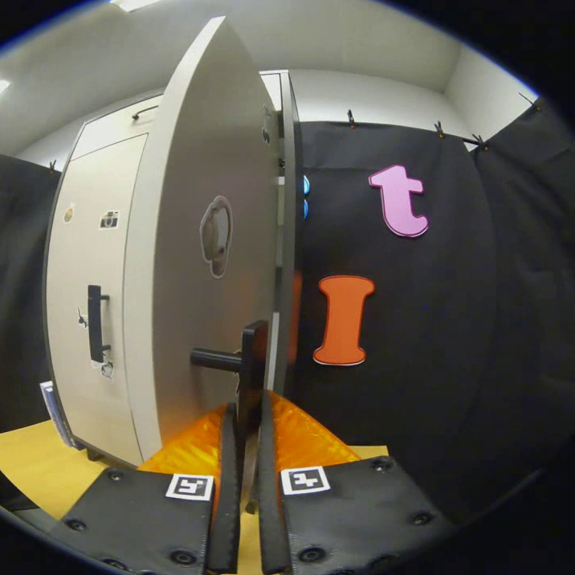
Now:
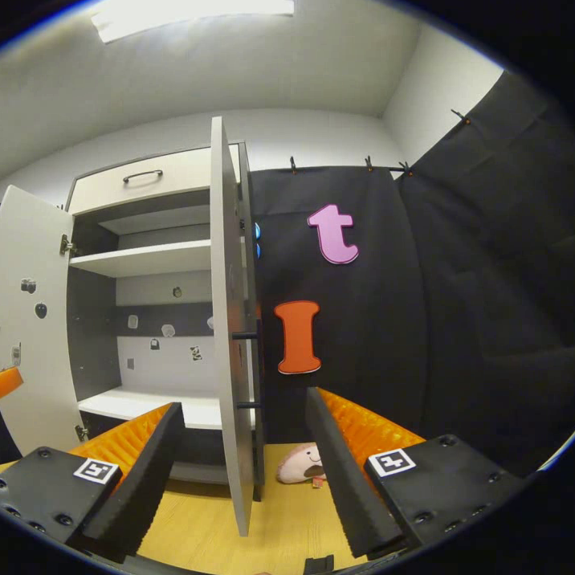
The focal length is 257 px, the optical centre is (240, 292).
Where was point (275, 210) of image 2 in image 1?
[330, 165]
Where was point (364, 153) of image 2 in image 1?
[432, 119]
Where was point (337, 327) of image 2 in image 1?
[392, 314]
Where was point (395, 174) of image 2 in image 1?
[469, 146]
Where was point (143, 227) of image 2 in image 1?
hidden
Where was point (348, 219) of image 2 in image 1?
[418, 185]
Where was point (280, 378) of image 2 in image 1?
[313, 368]
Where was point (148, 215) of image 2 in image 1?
hidden
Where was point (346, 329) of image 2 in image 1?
[402, 319]
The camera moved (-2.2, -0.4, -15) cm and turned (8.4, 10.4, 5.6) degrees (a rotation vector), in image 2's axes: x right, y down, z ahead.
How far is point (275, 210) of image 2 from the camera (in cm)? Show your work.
Match in image 1: (330, 165)
Lens distortion: too large to triangulate
Depth by eye ≈ 82.3 cm
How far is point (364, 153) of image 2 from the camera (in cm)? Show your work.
Match in image 1: (432, 119)
Lens distortion: too large to triangulate
Depth by eye ≈ 120.3 cm
